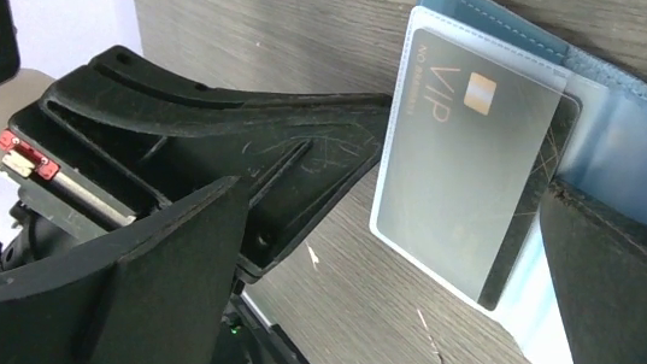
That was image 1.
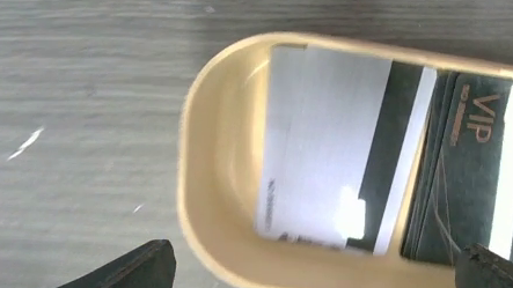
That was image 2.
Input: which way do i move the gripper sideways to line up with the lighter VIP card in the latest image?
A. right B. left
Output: A
